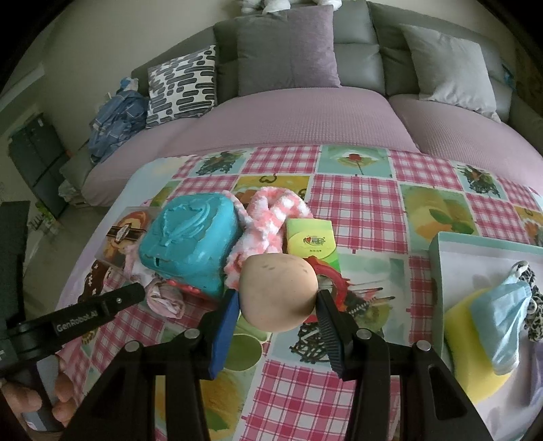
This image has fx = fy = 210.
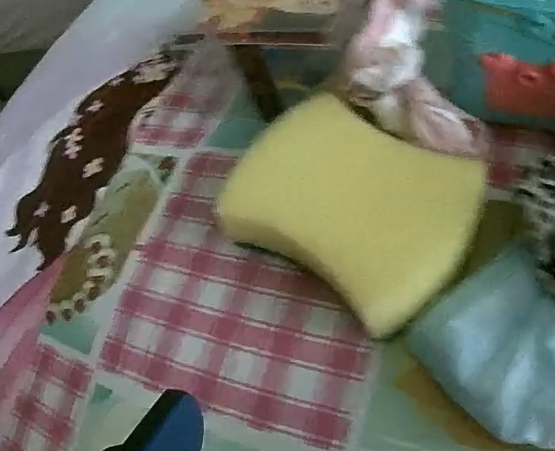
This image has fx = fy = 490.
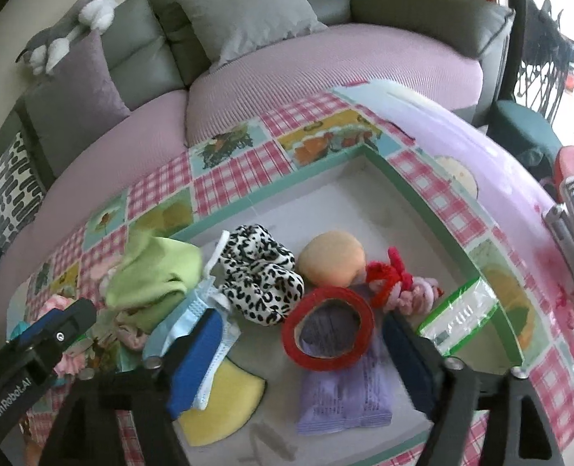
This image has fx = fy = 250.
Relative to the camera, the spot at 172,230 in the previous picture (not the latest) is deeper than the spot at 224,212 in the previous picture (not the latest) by 4.1cm.
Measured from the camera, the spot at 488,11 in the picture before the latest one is 16.0cm away.
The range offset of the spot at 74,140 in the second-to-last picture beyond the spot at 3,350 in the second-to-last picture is 6.0cm.
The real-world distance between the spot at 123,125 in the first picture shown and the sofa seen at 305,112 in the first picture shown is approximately 102.0cm.
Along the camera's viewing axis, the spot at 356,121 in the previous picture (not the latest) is 20.1cm out.
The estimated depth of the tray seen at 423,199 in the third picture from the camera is 17.5cm.
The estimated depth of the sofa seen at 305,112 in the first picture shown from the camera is 46.7cm.
